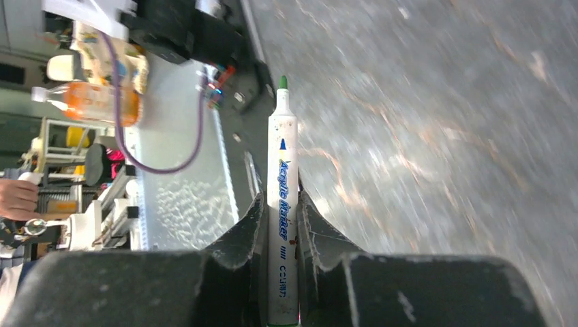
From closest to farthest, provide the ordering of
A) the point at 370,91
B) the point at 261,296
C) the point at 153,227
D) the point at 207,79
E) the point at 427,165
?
the point at 261,296 < the point at 427,165 < the point at 370,91 < the point at 207,79 < the point at 153,227

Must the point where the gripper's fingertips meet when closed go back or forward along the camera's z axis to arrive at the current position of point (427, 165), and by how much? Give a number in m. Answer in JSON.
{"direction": "forward", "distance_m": 0.072}

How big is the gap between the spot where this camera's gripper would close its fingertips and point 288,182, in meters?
0.026

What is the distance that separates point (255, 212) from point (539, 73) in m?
0.191

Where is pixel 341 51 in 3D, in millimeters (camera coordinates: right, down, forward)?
(53, -111, 288)

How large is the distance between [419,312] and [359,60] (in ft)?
0.890

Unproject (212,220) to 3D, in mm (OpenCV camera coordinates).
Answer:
(-112, 83, 440)

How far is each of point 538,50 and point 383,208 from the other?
0.477ft

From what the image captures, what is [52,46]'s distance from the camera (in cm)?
337.6

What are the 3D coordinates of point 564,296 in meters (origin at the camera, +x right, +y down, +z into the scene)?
(0.153, 0.073, 0.162)

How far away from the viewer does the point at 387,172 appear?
245 mm

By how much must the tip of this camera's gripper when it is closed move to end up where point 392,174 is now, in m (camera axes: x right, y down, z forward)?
(0.088, -0.009, 0.091)

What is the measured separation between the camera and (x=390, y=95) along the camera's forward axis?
247mm

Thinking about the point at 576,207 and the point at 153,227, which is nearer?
the point at 576,207

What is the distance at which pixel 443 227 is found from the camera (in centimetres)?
21.0

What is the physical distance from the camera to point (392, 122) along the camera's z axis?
9.61 inches

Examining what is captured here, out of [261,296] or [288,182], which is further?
[288,182]

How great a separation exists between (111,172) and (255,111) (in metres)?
2.265

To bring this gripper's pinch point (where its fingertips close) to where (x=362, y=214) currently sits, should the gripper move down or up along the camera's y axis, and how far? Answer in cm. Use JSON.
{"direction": "down", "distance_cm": 2.7}

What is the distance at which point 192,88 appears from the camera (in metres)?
0.525

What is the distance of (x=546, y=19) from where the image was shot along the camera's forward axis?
0.176m

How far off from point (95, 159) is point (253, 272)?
2.656 metres

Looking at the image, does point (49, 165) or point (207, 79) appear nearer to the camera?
point (207, 79)

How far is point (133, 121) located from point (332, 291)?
783 millimetres

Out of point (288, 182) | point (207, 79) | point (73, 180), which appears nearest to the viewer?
point (288, 182)

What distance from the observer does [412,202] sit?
0.227 metres

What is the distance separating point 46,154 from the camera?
337.5 cm
